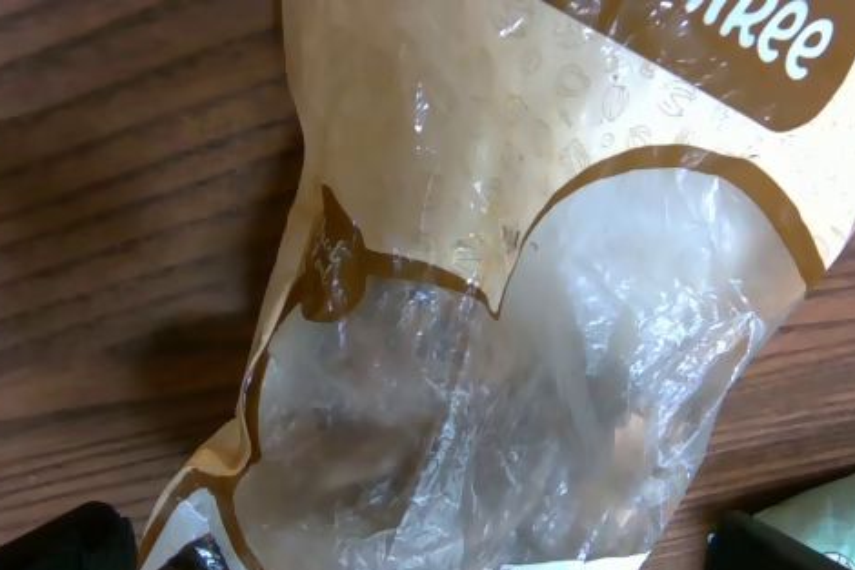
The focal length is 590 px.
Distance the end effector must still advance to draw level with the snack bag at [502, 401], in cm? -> 2
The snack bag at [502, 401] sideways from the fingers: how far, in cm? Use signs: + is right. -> 2
